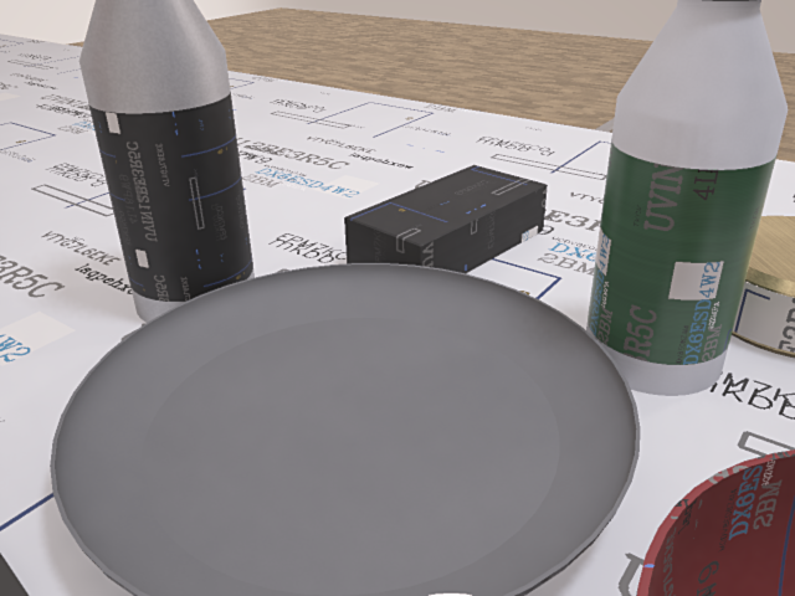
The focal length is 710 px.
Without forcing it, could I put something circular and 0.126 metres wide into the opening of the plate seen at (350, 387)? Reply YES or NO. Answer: YES
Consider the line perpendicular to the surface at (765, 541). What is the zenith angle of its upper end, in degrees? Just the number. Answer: 75
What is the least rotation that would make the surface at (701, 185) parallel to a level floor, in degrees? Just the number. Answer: 90
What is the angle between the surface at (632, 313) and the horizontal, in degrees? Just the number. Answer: 90
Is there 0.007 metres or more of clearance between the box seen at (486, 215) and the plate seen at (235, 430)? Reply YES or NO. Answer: NO
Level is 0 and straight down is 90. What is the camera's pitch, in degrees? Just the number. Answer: 29
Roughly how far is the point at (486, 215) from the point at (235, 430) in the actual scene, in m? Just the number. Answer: 0.180
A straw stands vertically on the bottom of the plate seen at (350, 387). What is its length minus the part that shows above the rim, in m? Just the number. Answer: 0.016
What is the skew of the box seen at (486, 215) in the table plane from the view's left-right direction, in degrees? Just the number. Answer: 47
